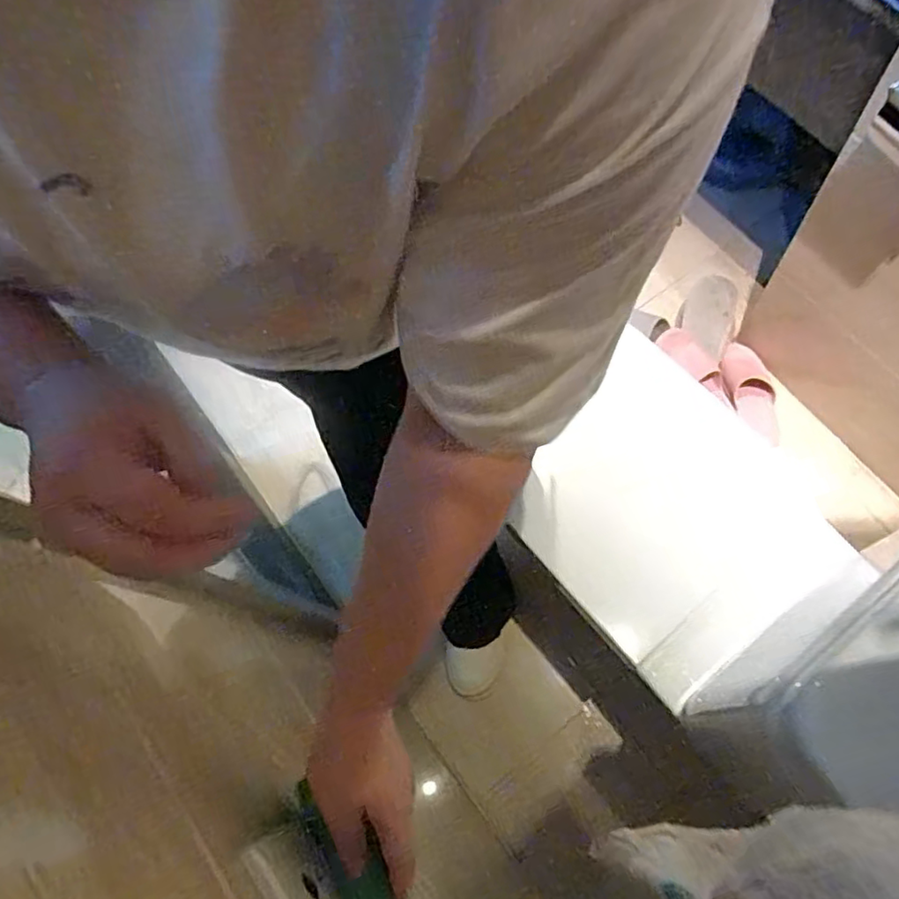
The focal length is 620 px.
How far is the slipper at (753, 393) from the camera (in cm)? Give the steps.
Edge pixels: (729, 344), (776, 445)
Actual span across the line of sight ≈ 23.5 cm
Apparent span = √((776 − 729)² + (445 − 344)²) = 111 px
Distance = focal length × actual span ÷ apparent span = 620 × 23.5 ÷ 111 = 131.3 cm
